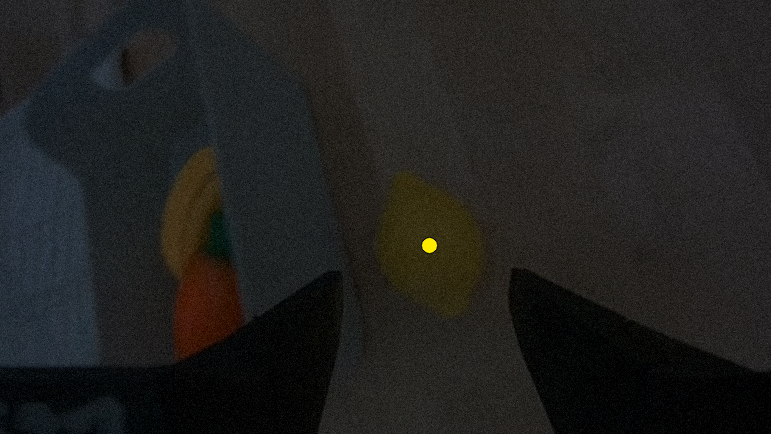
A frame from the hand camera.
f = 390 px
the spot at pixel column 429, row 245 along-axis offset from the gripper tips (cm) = 3.7
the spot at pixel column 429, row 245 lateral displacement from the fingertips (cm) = right by 0.5
